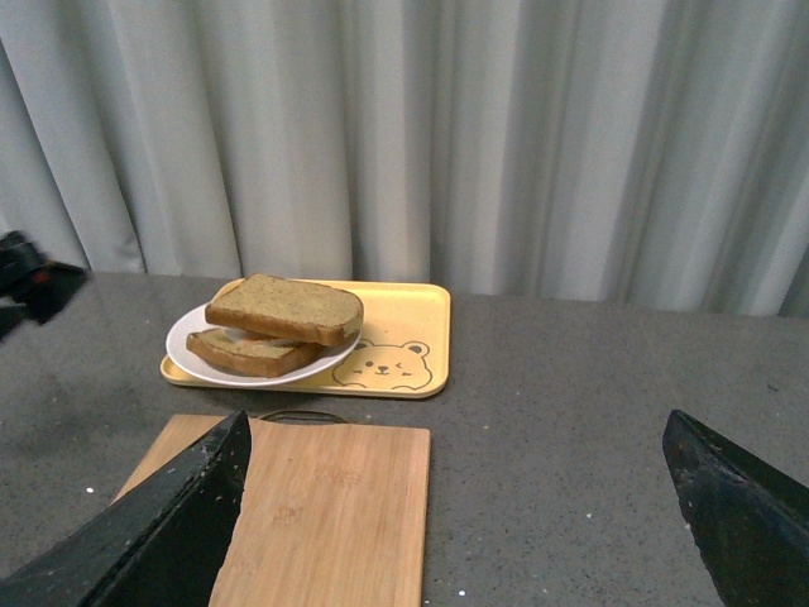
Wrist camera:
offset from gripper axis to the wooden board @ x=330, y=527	Left by 0.063 m, then down by 0.253 m.
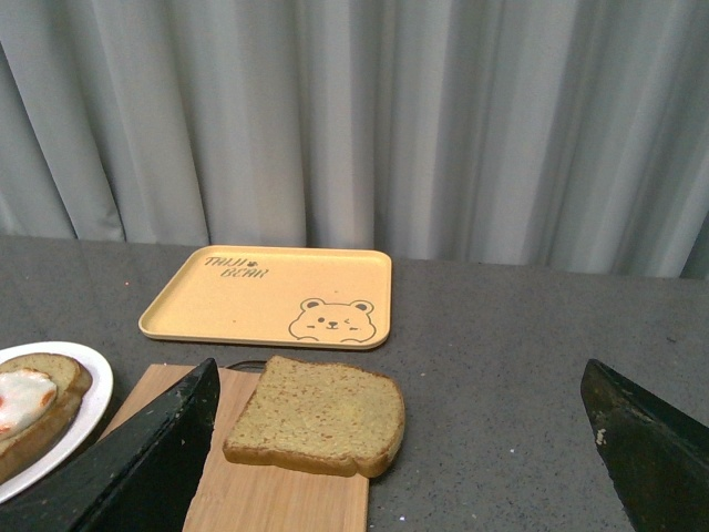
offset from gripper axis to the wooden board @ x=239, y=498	Left by 0.099 m, then down by 0.257 m.
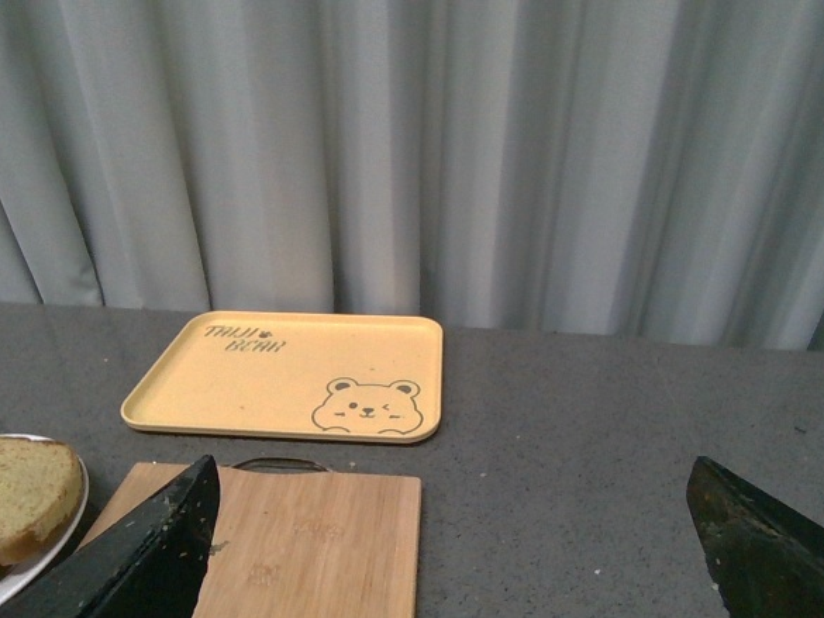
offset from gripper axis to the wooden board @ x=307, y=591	Left by 0.065 m, then down by 0.252 m.
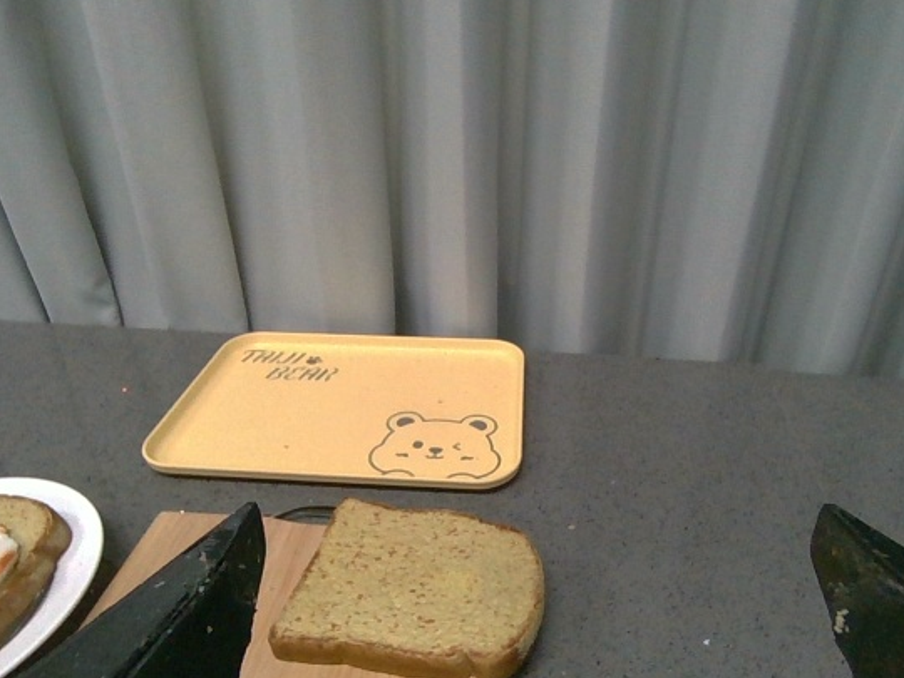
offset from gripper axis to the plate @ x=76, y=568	Left by 0.246 m, then down by 0.233 m.
